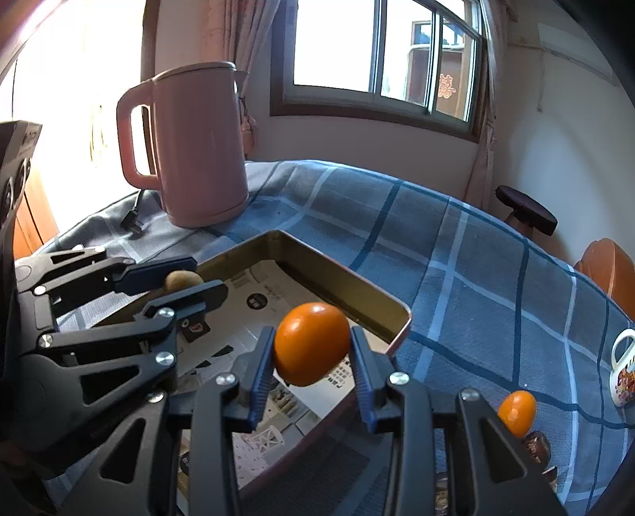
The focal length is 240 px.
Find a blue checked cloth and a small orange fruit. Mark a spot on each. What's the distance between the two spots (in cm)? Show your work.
Blue checked cloth: pixel (508, 318), depth ≈ 20.0 cm
Small orange fruit: pixel (312, 341), depth ≈ 9.7 cm
Offset in the image plane ≈ 22.1 cm
Depth offset = 20.0 - 9.7 = 10.3 cm
Total distance = √(offset in the image plane² + depth offset²) = √(22.1² + 10.3²) = 24.4 cm
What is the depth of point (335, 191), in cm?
32.8
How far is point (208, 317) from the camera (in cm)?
19.4
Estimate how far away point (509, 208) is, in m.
1.528
